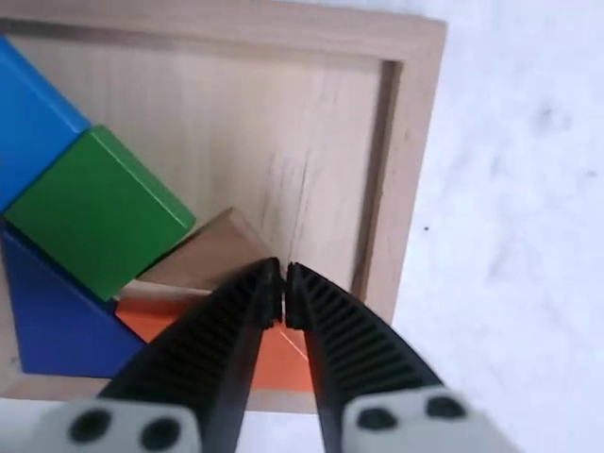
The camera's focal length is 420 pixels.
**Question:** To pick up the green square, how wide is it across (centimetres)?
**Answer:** A grasp on the green square requires a jaw opening of about 3.4 cm.

